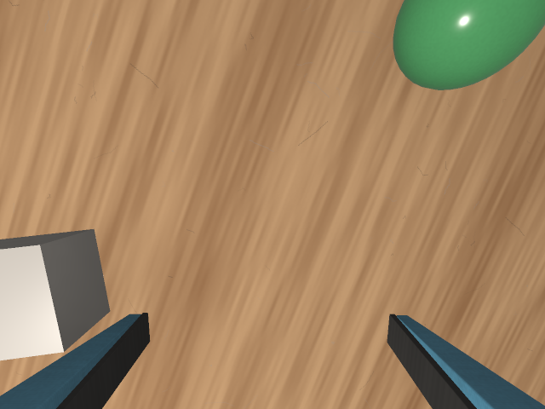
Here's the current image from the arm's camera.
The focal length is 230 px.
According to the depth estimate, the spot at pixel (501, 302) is 11 centimeters from the camera.
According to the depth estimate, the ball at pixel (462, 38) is 6 centimeters from the camera.
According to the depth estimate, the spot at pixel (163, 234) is 10 centimeters from the camera.
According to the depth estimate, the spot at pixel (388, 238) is 10 centimeters from the camera.
